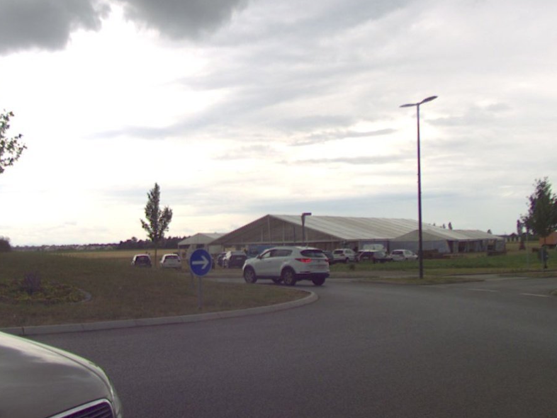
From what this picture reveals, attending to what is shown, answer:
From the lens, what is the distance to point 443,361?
815cm

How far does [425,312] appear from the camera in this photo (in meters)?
14.5

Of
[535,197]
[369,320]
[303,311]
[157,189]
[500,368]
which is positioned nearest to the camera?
[500,368]

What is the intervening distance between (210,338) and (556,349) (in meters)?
4.71

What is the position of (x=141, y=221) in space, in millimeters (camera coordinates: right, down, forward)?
(-8862, 745, 40093)

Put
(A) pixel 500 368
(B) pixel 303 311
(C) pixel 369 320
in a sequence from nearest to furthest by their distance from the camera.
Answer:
(A) pixel 500 368 < (C) pixel 369 320 < (B) pixel 303 311

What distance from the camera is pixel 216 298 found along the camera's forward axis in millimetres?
15628

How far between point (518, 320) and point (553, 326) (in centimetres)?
102

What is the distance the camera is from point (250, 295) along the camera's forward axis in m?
17.4

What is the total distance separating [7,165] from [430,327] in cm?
1455

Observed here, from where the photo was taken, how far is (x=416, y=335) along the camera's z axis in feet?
34.4

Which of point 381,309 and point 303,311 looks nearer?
point 303,311

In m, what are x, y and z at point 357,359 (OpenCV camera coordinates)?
(0.96, 1.83, 8.09)

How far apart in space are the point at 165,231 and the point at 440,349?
106 feet

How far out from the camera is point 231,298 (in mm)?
15684

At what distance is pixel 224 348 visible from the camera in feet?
28.5

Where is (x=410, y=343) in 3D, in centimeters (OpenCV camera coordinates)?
(189, 193, 965)

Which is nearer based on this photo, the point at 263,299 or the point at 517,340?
the point at 517,340

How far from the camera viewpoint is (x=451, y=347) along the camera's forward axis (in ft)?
30.5

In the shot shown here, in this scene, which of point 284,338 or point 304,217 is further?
point 304,217

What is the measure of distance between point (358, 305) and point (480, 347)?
698 cm

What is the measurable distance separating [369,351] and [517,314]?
6.72 metres

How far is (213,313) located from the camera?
12.1 m
